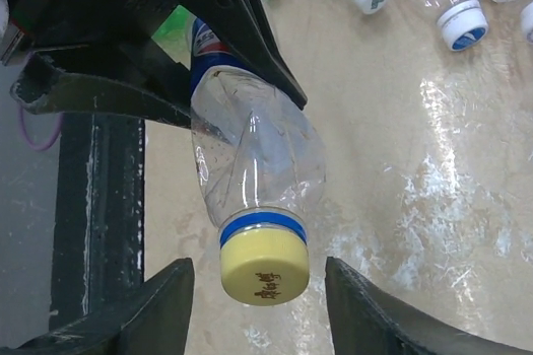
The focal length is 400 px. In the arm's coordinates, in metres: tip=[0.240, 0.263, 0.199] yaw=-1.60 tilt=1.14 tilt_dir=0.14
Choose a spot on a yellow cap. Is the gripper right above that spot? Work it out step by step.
Yellow cap: pixel (264, 261)
Going straight down, the gripper lands at: (258, 267)
Error right in the image: about 0.011 m
Error up in the image: about -0.001 m
Image right, in the arm's axes = (cos(yaw), sin(yaw)) = (cos(-1.60), sin(-1.60)) = (-0.029, -1.000)
Image up, in the arm's axes = (-sin(yaw), cos(yaw)) = (1.000, -0.029)
Move = error right * image right + error up * image up = 0.011 * (-0.029, -1.000) + (-0.001) * (1.000, -0.029) = (-0.001, -0.011) m
Target = tip + move = (0.240, 0.263) + (-0.001, -0.011) = (0.239, 0.252) m
Distance to move = sqrt((-0.001)^2 + (-0.011)^2) = 0.011 m
Lined up (within 0.02 m)? 0.011 < 0.02, so yes
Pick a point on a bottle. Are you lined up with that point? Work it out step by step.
Bottle: pixel (257, 146)
Going straight down, the gripper lands at: (258, 267)
Error right in the image: about 0.006 m
Error up in the image: about 0.040 m
Image right, in the arm's axes = (cos(yaw), sin(yaw)) = (cos(-1.60), sin(-1.60)) = (-0.029, -1.000)
Image up, in the arm's axes = (-sin(yaw), cos(yaw)) = (1.000, -0.029)
Move = error right * image right + error up * image up = 0.006 * (-0.029, -1.000) + 0.040 * (1.000, -0.029) = (0.040, -0.007) m
Target = tip + move = (0.240, 0.263) + (0.040, -0.007) = (0.280, 0.256) m
Distance to move = sqrt(0.040^2 + (-0.007)^2) = 0.041 m
Lined up (within 0.02 m)? 0.041 >= 0.02, so no
